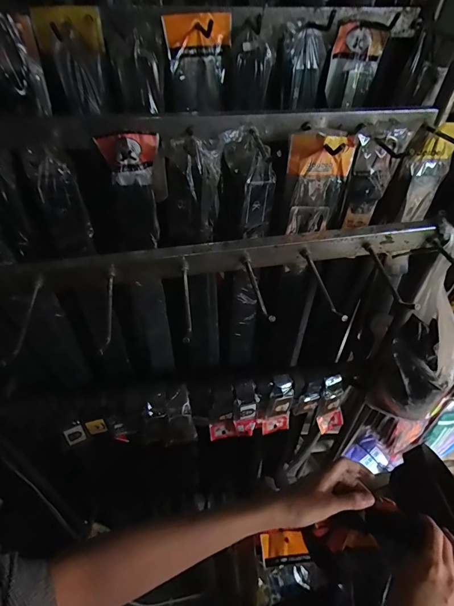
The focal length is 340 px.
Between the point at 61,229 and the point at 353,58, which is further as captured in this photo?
the point at 353,58

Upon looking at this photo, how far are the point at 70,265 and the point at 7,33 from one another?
0.833 feet

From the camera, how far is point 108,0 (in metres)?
0.397

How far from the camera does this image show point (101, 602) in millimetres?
312

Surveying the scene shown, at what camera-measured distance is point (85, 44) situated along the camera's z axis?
1.228 feet

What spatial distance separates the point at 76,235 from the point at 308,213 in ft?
0.874

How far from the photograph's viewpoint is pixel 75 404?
553mm

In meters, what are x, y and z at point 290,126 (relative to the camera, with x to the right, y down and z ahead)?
(0.073, -0.202, 0.388)

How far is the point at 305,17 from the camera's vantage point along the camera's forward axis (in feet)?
1.322

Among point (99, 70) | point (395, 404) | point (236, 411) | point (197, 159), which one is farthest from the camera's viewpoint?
point (236, 411)

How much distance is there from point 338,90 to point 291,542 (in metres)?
0.650

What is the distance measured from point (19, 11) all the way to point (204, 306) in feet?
1.309

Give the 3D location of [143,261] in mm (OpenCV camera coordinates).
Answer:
(-84, -41, 340)

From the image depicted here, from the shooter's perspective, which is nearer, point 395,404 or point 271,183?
point 271,183

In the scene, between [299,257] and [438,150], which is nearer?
[299,257]

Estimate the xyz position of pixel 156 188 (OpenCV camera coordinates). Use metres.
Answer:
(-0.082, -0.133, 0.391)

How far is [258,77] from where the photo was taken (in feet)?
1.384

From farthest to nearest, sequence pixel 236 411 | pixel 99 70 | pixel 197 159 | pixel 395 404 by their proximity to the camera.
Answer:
pixel 236 411
pixel 395 404
pixel 99 70
pixel 197 159

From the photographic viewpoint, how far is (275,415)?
0.586 metres

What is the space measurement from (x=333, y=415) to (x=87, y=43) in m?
0.661

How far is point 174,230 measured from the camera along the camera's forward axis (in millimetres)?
398

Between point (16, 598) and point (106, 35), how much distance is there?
52.3cm

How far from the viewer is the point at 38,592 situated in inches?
10.02
